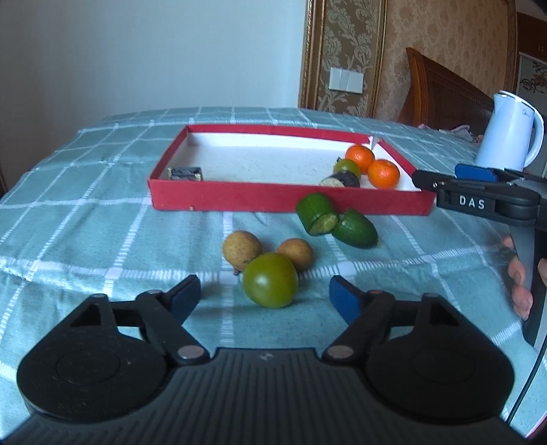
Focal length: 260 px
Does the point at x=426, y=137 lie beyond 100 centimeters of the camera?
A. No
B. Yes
A
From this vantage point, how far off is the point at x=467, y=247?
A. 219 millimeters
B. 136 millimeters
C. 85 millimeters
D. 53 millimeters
A
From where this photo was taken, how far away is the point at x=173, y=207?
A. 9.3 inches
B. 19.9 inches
A
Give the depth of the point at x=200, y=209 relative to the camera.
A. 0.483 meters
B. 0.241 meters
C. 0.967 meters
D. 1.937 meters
B
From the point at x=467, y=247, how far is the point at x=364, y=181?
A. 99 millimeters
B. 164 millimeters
B
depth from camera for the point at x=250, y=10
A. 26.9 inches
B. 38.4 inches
A
